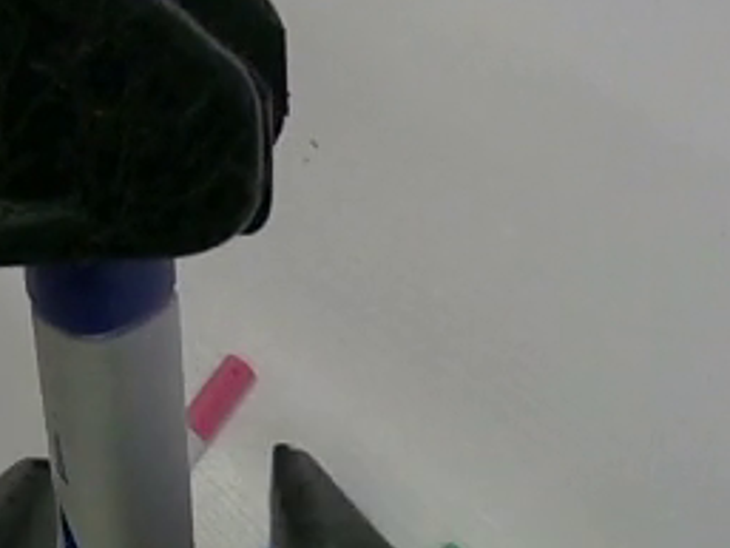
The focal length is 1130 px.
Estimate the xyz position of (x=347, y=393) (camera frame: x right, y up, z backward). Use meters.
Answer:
(-0.006, -0.040, -0.379)

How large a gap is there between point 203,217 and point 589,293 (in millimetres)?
322

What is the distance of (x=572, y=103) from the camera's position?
16.37 inches

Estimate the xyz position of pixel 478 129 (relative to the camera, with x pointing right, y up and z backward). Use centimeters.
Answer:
(3.9, 5.1, -41.5)

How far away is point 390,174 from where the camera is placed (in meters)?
0.411

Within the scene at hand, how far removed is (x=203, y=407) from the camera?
0.375 meters

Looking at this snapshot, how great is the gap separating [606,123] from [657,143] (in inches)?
0.73

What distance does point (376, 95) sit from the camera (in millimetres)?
424

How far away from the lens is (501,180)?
40.6cm

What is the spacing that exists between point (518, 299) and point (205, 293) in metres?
0.108

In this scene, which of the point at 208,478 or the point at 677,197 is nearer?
the point at 208,478

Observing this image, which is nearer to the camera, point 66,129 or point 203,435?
point 66,129

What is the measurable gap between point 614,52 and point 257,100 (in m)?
0.368

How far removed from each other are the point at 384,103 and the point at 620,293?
0.110m

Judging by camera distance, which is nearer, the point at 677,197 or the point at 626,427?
the point at 626,427

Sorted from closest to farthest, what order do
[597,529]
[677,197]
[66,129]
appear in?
[66,129], [597,529], [677,197]

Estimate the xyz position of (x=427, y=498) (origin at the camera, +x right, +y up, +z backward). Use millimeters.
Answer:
(19, -72, -362)

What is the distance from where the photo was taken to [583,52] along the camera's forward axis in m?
0.423

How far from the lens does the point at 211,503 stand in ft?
1.203

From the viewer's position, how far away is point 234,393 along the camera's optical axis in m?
0.378

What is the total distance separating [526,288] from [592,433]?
0.176 feet

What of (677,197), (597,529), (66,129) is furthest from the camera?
(677,197)

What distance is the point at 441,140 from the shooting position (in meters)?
0.414
